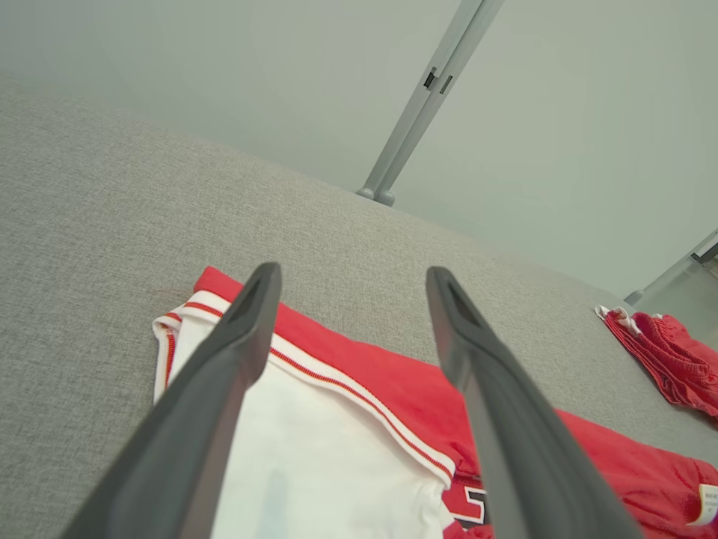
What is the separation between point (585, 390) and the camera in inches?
13.16

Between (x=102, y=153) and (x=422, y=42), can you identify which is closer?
(x=102, y=153)

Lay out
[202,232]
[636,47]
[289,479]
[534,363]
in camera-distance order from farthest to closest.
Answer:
[636,47]
[534,363]
[202,232]
[289,479]

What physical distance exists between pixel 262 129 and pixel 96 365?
1.856 ft

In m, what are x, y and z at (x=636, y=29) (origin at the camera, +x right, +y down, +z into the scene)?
(0.503, -0.434, 0.646)

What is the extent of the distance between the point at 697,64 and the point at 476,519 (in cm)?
96.0

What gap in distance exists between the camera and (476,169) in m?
0.784

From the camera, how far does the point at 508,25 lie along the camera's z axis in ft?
2.000

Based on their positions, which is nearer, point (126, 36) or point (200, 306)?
point (200, 306)

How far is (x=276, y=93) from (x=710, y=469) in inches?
27.93

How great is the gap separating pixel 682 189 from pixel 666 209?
0.200 ft

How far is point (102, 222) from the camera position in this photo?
221 millimetres

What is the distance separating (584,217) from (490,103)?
423mm

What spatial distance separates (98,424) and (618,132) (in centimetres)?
97.7

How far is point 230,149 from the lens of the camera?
0.380 m

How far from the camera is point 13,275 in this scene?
174 millimetres

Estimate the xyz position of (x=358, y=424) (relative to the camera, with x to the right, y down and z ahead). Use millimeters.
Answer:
(0, 76, 182)

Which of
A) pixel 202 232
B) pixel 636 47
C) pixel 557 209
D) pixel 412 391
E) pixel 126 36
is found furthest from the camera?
pixel 557 209

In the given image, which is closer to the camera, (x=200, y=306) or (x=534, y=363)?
(x=200, y=306)

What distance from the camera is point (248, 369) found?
0.257 ft

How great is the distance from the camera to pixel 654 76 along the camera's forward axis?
0.709 meters

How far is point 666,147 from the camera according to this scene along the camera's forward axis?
0.819 m

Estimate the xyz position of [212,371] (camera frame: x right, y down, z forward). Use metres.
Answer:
(-0.027, 0.019, 0.068)
